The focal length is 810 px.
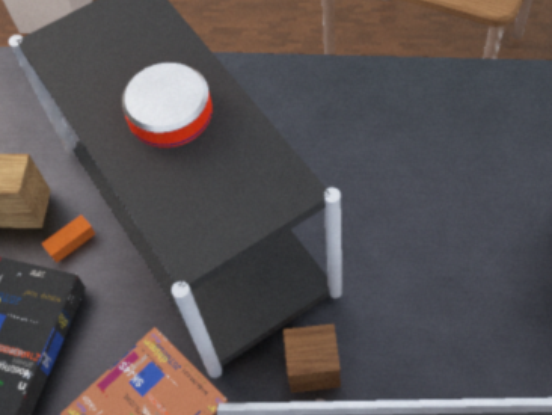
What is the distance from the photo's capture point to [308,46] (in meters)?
2.209

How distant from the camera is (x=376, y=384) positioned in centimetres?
88.8

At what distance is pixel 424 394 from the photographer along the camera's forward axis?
0.878 meters

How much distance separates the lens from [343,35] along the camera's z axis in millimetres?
2218

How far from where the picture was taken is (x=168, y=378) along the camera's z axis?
899 mm

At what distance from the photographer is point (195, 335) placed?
2.613ft

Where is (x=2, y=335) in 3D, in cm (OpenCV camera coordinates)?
(-30.4, 14.2, 91.2)

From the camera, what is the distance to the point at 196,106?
777 millimetres

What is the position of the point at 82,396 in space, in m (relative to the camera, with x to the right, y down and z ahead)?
(-0.211, 0.206, 0.896)

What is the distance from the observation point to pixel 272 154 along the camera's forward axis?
785 mm

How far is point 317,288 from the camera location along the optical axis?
0.933 meters
